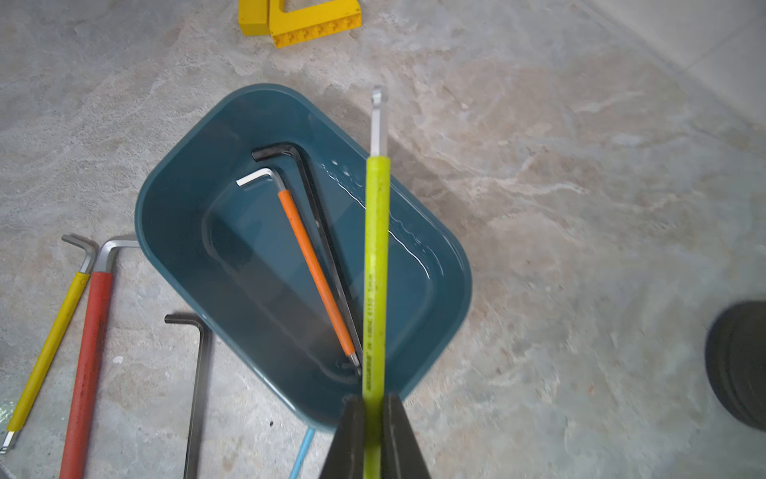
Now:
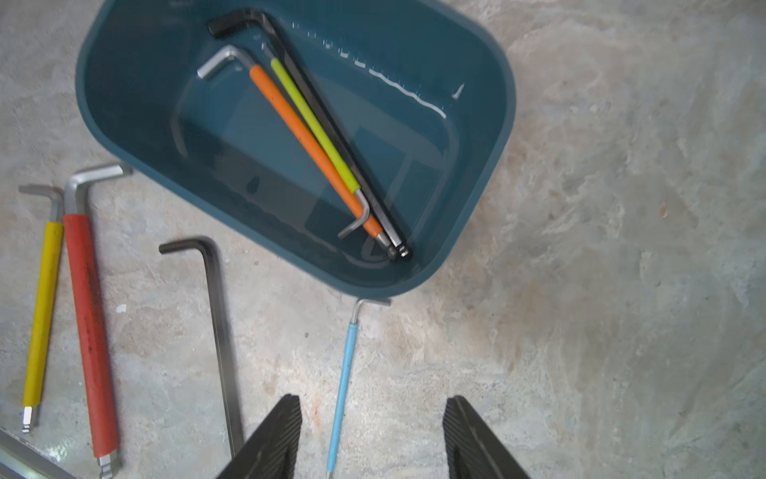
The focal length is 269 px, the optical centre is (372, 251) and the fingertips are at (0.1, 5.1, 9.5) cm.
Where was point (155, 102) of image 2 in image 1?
[196, 197]
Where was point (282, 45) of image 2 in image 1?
[309, 182]
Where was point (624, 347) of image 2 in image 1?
out of view
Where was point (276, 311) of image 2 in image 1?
[250, 395]
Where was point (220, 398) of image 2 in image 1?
[182, 463]
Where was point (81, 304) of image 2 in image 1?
[86, 351]
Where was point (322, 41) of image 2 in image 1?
[340, 184]
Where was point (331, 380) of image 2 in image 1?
[283, 470]
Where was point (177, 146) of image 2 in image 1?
[203, 236]
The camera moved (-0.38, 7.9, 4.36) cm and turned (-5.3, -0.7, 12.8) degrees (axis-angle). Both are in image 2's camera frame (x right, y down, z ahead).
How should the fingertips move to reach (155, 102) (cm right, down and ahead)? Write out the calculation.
In image 1: (196, 197)
Lens distortion: small
Without the rotation = (196, 197) rotated by (5.3, 0.7, -12.8) degrees = (187, 212)
Disparity in y = 212 - 102 = 110 px
Pixels from centre = 212 - 251 = -39 px
Depth = (focal length * move down - pixels from centre * move ahead) / disparity = (269 * 7.9 - (-39) * 4.36) / 110 = (2125.1 - (-170.04)) / 110 = 2295.14 / 110 = 20.9 cm
Right of the camera ~ -16.9 cm
Down from the camera ~ -10.9 cm
Offset = (right, down, depth) - fingertips = (-16.9, -10.9, 20.9) - (0.1, 5.1, 9.5) = (-17.0, -16.0, 11.4) cm
Is that point where the fingertips would close? no
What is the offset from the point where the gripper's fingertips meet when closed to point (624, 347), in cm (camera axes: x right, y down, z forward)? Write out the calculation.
In image 1: out of view, so can't triangulate
Depth ~ 21.2 cm
Right of the camera ~ 20.0 cm
Down from the camera ~ 7.0 cm
Offset = (right, down, depth) - fingertips = (20.0, 7.0, 21.2) - (0.1, 5.1, 9.5) = (19.9, 1.9, 11.7) cm
Is that point where the fingertips would close? no
